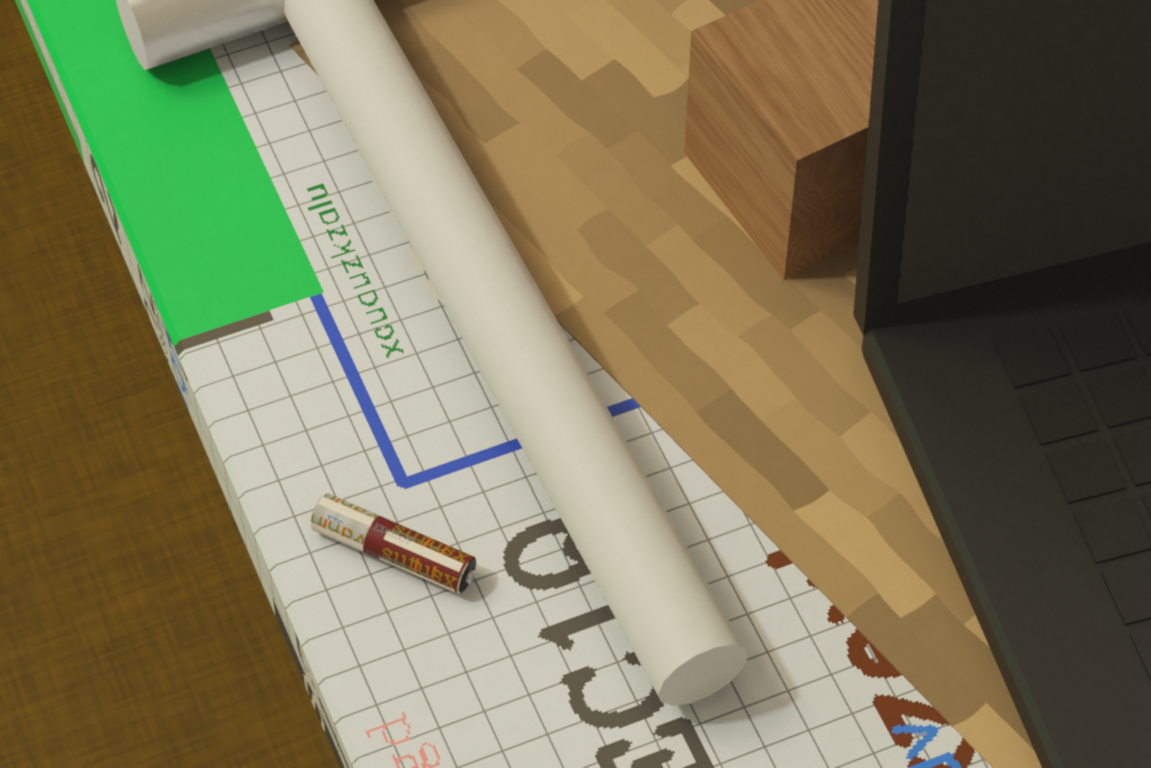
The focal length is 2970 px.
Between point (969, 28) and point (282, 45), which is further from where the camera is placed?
point (282, 45)

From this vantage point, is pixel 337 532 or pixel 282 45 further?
pixel 282 45

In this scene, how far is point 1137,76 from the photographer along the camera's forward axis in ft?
2.487

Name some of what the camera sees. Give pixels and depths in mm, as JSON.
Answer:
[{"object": "block", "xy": [785, 122], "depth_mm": 793}]

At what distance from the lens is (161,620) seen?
1.752 m

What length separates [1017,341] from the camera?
2.628 feet

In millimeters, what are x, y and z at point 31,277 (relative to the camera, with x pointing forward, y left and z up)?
(1895, 348, 68)

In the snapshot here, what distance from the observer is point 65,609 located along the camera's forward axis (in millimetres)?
1756

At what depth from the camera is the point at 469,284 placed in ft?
2.616

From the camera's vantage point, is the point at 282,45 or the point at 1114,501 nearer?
the point at 1114,501

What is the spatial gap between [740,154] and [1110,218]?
0.334ft

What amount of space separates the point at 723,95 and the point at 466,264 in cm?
8.5

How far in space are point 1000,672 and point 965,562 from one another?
0.030 meters

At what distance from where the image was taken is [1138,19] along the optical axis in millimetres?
742

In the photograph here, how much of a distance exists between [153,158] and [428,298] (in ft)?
0.310

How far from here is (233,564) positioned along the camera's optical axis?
69.85 inches

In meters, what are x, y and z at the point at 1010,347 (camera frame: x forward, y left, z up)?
(0.800, -0.117, 0.010)

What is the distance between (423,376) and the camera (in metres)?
0.810
